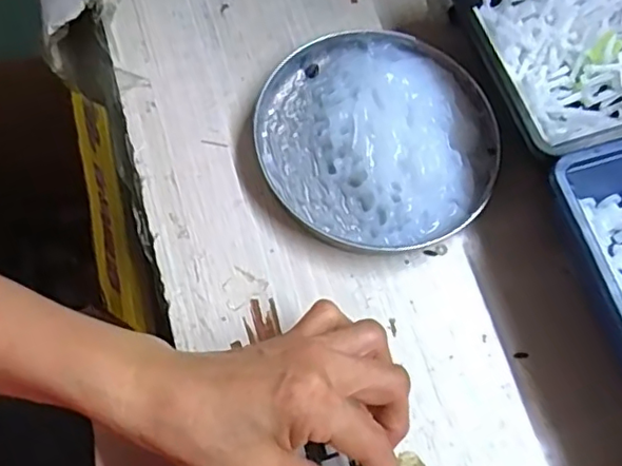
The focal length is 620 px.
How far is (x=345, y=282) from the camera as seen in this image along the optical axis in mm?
353

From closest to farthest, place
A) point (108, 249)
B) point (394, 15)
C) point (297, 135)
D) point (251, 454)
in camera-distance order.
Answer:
point (251, 454), point (297, 135), point (394, 15), point (108, 249)

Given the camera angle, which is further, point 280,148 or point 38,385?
point 280,148

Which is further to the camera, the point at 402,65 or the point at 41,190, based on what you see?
the point at 41,190

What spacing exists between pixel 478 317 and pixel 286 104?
0.174 m

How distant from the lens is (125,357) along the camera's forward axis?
0.261 metres

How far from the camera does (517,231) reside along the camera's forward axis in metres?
0.371

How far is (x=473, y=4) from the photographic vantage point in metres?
0.394

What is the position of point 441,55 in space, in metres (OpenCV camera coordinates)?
(0.083, -0.113, 0.396)

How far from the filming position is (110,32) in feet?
1.294

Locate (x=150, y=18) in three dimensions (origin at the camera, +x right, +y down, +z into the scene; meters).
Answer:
(-0.105, -0.140, 0.405)

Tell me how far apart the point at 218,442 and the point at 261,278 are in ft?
0.398

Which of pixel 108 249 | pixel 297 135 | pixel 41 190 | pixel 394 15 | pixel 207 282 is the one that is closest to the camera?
pixel 207 282

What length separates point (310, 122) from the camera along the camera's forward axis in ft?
1.255

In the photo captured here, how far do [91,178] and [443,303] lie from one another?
437mm

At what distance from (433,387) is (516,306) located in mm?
69

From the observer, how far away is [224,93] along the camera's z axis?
0.391m

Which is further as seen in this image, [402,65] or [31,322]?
[402,65]

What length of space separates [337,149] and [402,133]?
0.040 m

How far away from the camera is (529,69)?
0.393 m

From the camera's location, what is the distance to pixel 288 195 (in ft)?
1.207

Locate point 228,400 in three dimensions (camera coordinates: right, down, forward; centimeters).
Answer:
(-3.3, 6.6, 24.7)

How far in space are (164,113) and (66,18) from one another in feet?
0.304
